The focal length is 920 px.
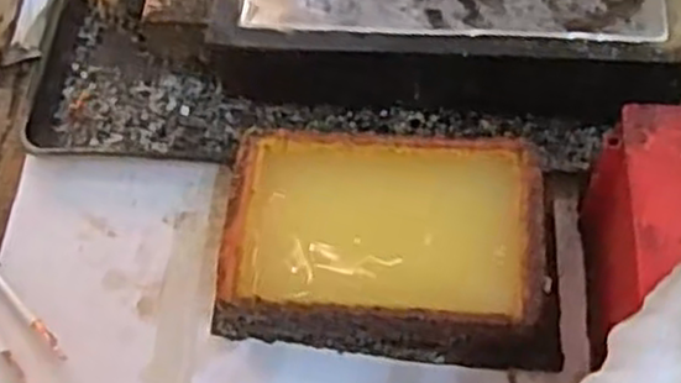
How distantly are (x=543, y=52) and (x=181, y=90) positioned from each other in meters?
0.286

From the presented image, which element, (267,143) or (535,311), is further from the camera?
(267,143)

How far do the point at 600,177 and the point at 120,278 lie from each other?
13.14 inches

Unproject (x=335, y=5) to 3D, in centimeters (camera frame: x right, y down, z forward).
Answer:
(-0.4, -13.3, 65.1)

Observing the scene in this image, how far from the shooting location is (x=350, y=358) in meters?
0.618

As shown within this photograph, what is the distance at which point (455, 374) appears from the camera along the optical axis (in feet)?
1.958

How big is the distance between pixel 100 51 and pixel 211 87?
0.340 ft

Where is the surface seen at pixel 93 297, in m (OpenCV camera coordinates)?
(-0.172, 0.073, 0.643)

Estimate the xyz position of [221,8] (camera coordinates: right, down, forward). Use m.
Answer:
(-0.086, -0.133, 0.660)

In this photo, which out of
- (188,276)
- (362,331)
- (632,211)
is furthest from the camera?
(188,276)

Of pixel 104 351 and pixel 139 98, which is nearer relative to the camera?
pixel 104 351

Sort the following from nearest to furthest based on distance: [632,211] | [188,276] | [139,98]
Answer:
[632,211], [188,276], [139,98]

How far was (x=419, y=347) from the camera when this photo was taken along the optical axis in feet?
1.962

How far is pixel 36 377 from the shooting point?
2.011 feet

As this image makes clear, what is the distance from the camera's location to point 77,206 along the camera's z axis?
67.6 cm

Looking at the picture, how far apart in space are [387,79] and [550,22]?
0.128 metres

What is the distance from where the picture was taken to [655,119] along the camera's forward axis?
1.814 feet

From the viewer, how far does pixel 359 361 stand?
61.8 centimetres

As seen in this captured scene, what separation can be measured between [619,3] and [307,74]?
0.235 meters

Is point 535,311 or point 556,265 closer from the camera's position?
point 535,311

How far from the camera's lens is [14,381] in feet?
2.017

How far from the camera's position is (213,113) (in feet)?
2.330

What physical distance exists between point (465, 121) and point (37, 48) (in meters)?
0.355
